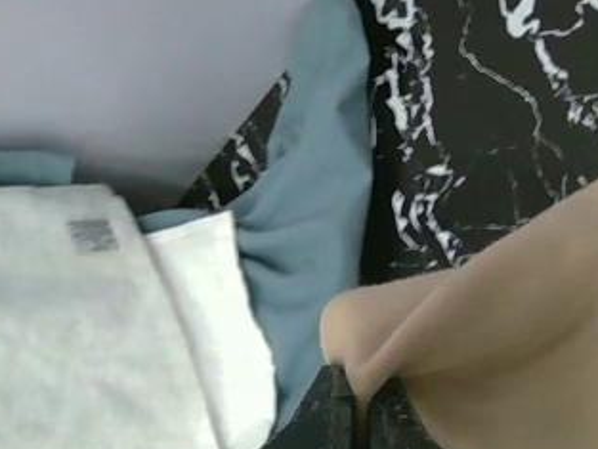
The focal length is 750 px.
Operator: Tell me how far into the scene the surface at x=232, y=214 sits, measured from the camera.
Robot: 466 mm
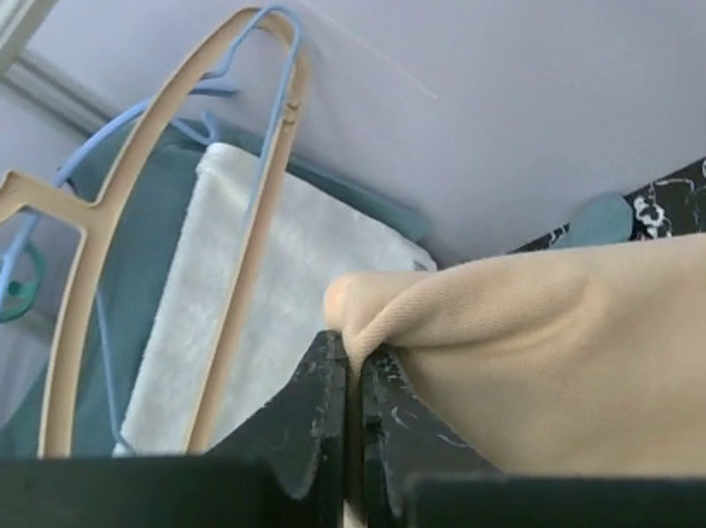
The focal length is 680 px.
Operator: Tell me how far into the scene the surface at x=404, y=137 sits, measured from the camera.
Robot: 613 mm
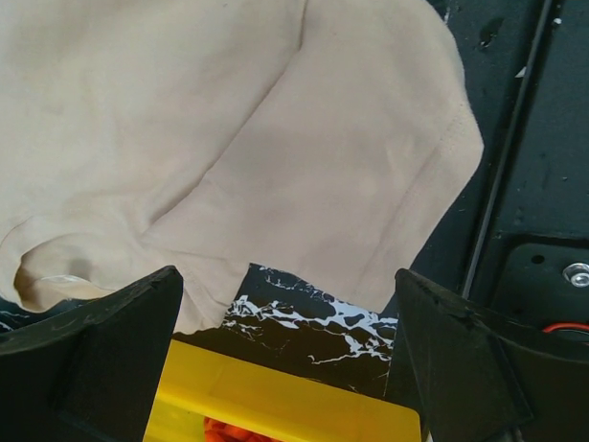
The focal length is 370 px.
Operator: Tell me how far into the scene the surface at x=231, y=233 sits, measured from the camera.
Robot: 253 mm
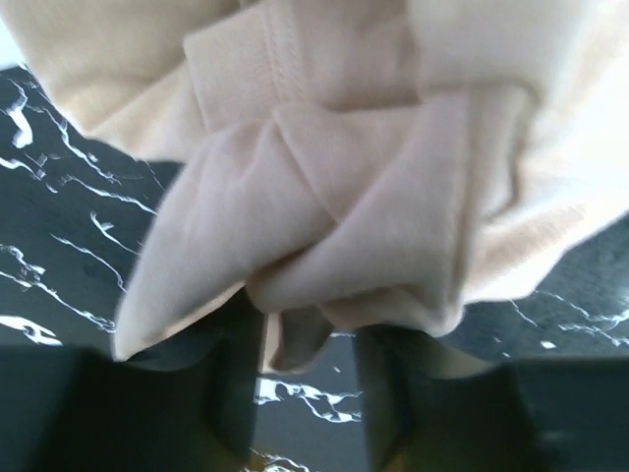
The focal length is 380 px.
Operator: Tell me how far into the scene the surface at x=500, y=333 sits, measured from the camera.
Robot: 148 mm
